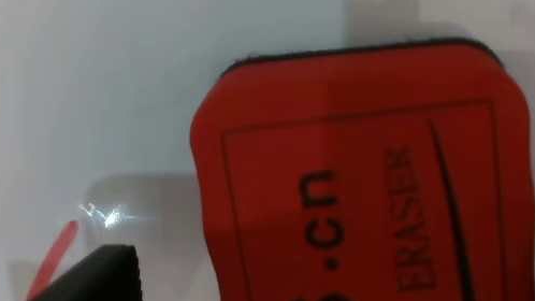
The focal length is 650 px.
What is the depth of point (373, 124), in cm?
10.7
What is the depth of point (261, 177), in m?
0.110
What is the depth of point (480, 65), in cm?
10.7
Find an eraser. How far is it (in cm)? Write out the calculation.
Position in the image: (360, 209)
Edges: (201, 199), (534, 199)
Size in pixels = 534 − 201 = 333 px
Physical size ≈ 5.6 cm
Distance = focal length × physical size / size in pixels = 650 × 5.6 / 333 = 10.9 cm
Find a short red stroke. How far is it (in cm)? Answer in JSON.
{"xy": [49, 261], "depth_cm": 13.7}
